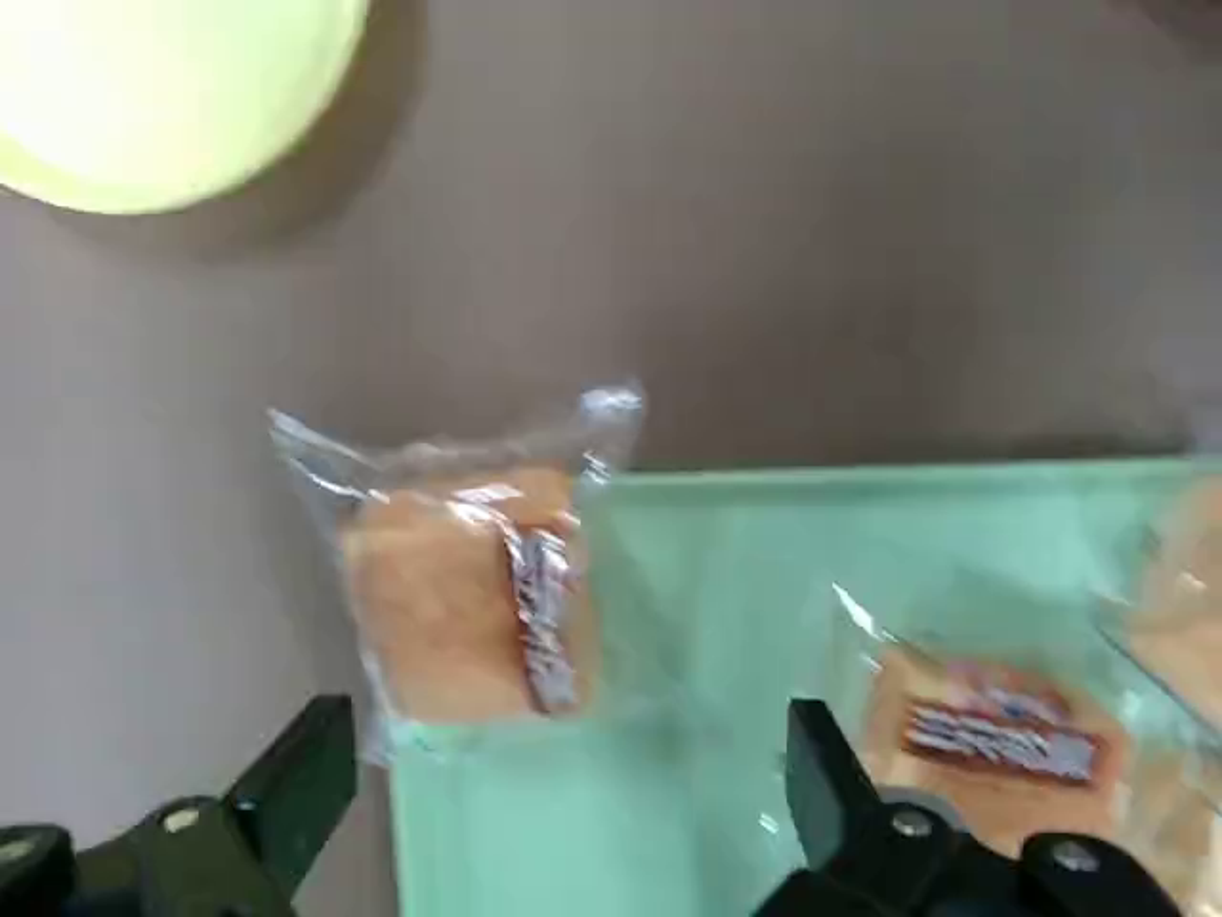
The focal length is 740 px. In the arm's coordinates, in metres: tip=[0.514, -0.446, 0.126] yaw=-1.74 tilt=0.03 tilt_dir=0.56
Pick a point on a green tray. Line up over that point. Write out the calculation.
Green tray: pixel (638, 810)
Going straight down, the gripper lands at: (605, 570)
Gap right in the image: about 0.012 m
Gap up in the image: about -0.096 m
Image right, in the arm's axes = (cos(yaw), sin(yaw)) = (cos(-1.74), sin(-1.74)) = (-0.168, -0.986)
Image up, in the arm's axes = (-sin(yaw), cos(yaw)) = (0.986, -0.168)
Move = gap right * image right + gap up * image up = 0.012 * (-0.168, -0.986) + (-0.096) * (0.986, -0.168) = (-0.097, 0.004) m
Target = tip + move = (0.514, -0.446) + (-0.097, 0.004) = (0.417, -0.442) m
Distance to move = sqrt((-0.097)^2 + 0.004^2) = 0.097 m
Lined up to begin with (within 0.02 m)? 0.097 >= 0.02, so no
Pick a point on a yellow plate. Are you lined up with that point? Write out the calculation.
Yellow plate: pixel (142, 106)
Going straight down, the gripper lands at: (605, 570)
Gap right in the image: about -0.169 m
Gap up in the image: about 0.173 m
Image right, in the arm's axes = (cos(yaw), sin(yaw)) = (cos(-1.74), sin(-1.74)) = (-0.168, -0.986)
Image up, in the arm's axes = (-sin(yaw), cos(yaw)) = (0.986, -0.168)
Move = gap right * image right + gap up * image up = -0.169 * (-0.168, -0.986) + 0.173 * (0.986, -0.168) = (0.199, 0.138) m
Target = tip + move = (0.514, -0.446) + (0.199, 0.138) = (0.713, -0.308) m
Distance to move = sqrt(0.199^2 + 0.138^2) = 0.242 m
Lined up (within 0.02 m)? 0.242 >= 0.02, so no
